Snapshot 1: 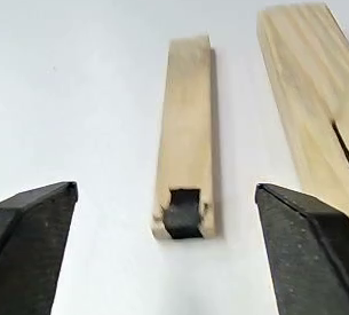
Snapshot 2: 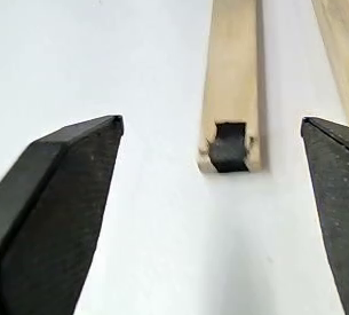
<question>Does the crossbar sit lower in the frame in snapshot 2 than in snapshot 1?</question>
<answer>no</answer>
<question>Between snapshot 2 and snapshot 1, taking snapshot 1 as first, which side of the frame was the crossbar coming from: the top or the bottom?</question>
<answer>the bottom</answer>
